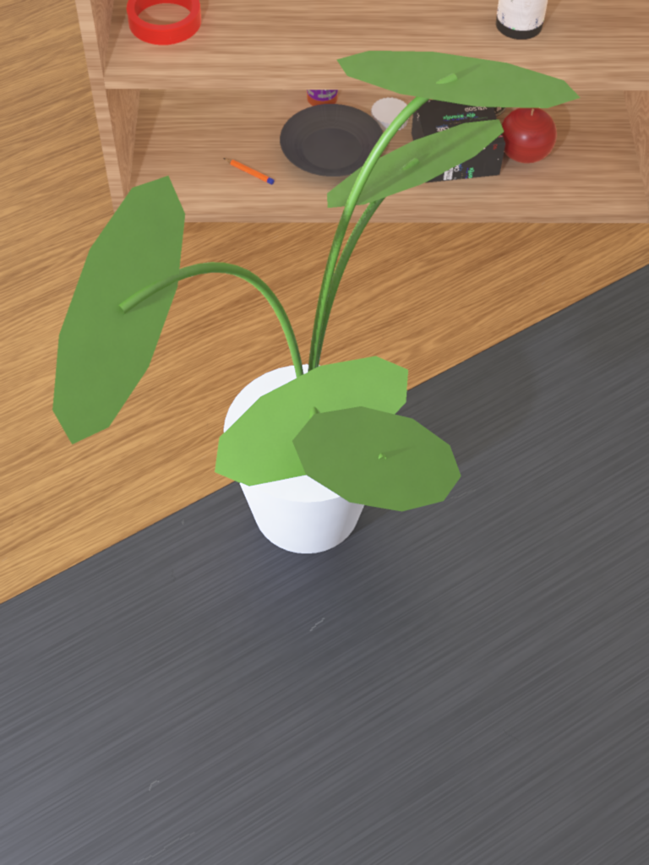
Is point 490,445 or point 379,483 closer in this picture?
point 379,483

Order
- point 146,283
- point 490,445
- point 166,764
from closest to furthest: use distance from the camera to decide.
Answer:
point 146,283 < point 166,764 < point 490,445

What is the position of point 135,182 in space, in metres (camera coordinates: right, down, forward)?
(-0.276, -0.365, 1.799)

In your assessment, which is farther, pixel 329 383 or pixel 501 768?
pixel 501 768

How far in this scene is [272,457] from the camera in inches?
20.40

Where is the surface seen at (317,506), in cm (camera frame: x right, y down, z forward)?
(-0.3, 3.6, 59.9)

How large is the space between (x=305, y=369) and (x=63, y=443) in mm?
983

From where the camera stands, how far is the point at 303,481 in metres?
0.599

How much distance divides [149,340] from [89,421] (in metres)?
0.036

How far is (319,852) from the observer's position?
0.573 meters

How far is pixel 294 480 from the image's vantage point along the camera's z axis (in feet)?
1.967

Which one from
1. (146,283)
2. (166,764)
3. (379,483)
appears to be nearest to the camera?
(146,283)

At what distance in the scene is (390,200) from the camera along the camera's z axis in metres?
1.786

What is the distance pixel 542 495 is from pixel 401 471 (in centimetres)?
18.3

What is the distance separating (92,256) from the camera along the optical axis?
0.412 meters

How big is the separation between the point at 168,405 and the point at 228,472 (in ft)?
3.608

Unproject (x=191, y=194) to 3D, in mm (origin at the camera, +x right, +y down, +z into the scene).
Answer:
(-193, -345, 1787)

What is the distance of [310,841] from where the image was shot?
0.576m

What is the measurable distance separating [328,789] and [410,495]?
0.529 ft

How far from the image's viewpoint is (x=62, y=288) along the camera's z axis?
5.604ft

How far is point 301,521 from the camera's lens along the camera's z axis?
61.7 centimetres

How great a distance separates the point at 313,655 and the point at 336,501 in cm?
8.7

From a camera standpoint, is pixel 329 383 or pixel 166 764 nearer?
pixel 329 383
